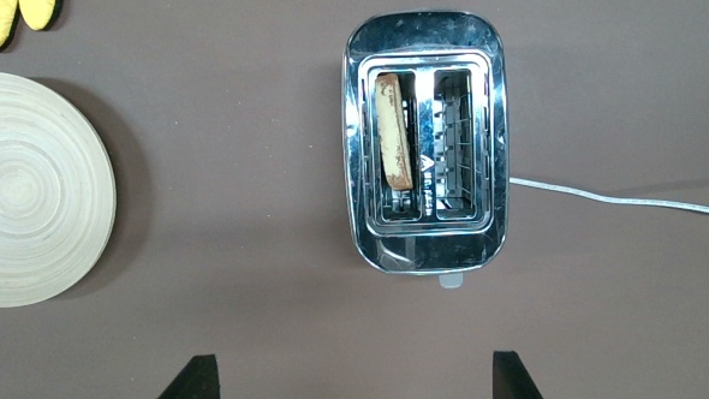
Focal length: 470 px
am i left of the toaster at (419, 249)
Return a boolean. True
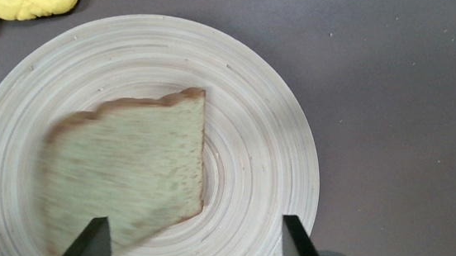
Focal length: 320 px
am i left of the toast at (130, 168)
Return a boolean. False
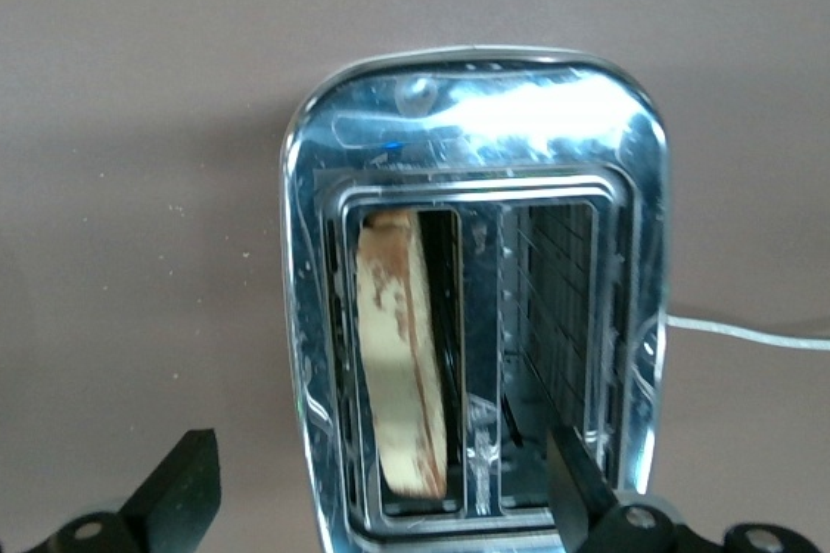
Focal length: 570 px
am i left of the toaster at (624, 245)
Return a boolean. True
